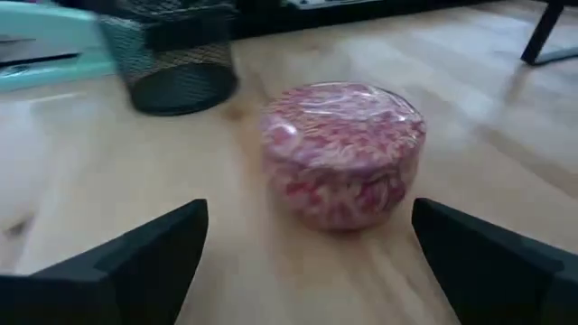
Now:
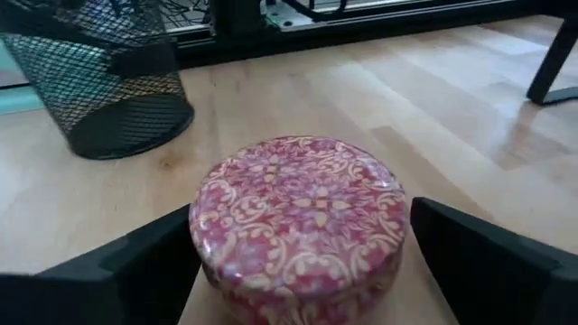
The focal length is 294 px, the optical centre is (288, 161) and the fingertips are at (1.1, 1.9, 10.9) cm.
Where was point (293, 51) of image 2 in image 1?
[308, 28]
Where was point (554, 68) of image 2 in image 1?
[543, 36]
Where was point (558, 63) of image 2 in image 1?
[546, 33]
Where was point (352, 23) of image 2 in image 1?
[363, 2]
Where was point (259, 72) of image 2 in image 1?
[284, 45]
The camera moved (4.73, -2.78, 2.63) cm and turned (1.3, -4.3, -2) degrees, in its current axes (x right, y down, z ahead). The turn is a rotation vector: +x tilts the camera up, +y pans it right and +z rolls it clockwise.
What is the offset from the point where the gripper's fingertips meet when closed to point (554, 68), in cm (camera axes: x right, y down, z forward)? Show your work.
In image 1: (543, 36)
Lens distortion: small
Corrected for the turn = (543, 36) rotated by (-1.3, 4.3, 2) degrees = (586, 45)
Shift in x = 586 - 554 = 32 px
Pixels from centre = 586 - 288 = 298 px
Depth = (focal length * move right - pixels from centre * move ahead) / shift = (294 * 4.73 - 298 * 2.63) / 32 = (1390.62 - 783.74) / 32 = 606.88 / 32 = 19.0 cm
Right of the camera ≈ 17.5 cm
Down from the camera ≈ -6.1 cm
Offset = (right, down, depth) - fingertips = (17.5, -6.1, 19.0) - (1.1, 1.9, 10.9) = (16.4, -8.0, 8.1) cm
Between the fingers? no
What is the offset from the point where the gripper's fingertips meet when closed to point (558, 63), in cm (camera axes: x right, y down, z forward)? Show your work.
In image 1: (546, 33)
Lens distortion: small
Corrected for the turn = (546, 33) rotated by (-1.3, 4.3, 2) degrees = (590, 42)
Shift in x = 590 - 558 = 32 px
Pixels from centre = 590 - 288 = 302 px
Depth = (focal length * move right - pixels from centre * move ahead) / shift = (294 * 4.73 - 302 * 2.63) / 32 = (1390.62 - 794.26) / 32 = 596.36 / 32 = 18.6 cm
Right of the camera ≈ 17.3 cm
Down from the camera ≈ -6.3 cm
Offset = (right, down, depth) - fingertips = (17.3, -6.3, 18.6) - (1.1, 1.9, 10.9) = (16.2, -8.2, 7.7) cm
Between the fingers? no
